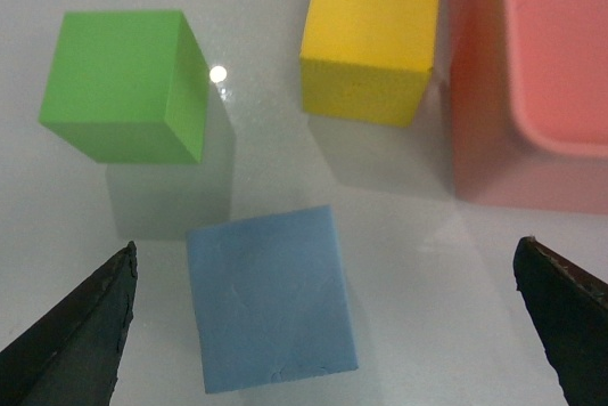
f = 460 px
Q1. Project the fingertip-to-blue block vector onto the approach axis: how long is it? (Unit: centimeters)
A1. Around 4.8 centimeters to go.

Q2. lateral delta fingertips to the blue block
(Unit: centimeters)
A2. 0.9 centimeters to the left, roughly.

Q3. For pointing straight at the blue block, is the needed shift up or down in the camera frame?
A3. Shift down, then it points at the blue block.

